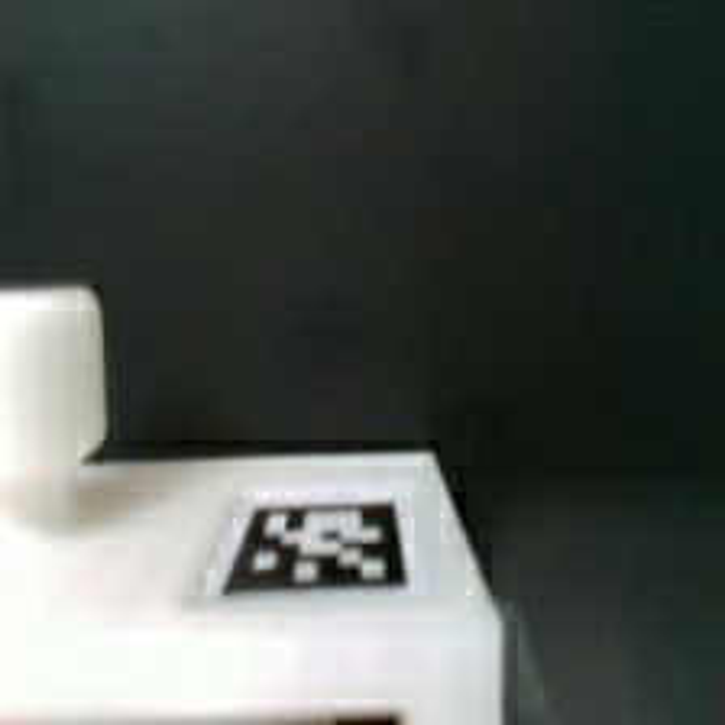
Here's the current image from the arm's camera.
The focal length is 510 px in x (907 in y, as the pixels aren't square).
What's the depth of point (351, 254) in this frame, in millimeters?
Approx. 88 millimeters.

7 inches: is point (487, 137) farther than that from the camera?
No.

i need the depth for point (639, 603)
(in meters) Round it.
Approx. 0.09 meters.

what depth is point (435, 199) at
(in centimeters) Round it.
Approx. 9 centimeters.

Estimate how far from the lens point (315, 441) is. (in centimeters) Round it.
Approx. 9 centimeters.

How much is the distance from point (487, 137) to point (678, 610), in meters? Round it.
Approx. 0.06 meters.

